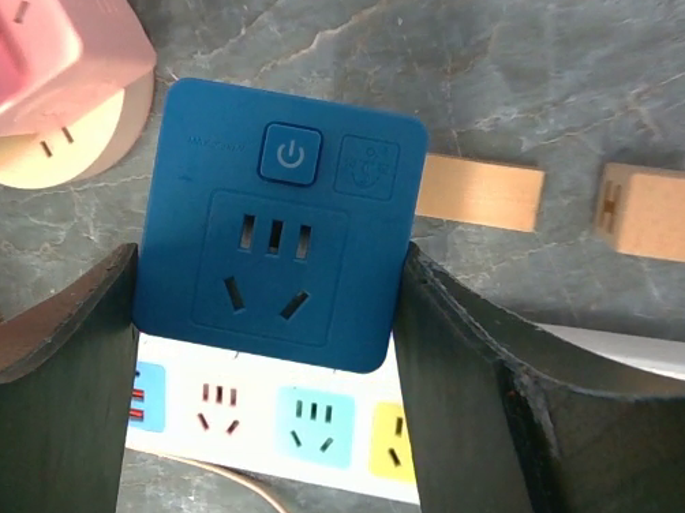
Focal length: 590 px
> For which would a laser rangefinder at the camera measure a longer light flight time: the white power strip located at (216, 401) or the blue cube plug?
the white power strip
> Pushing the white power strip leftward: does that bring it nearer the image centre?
no
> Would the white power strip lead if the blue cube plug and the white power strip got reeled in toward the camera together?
no
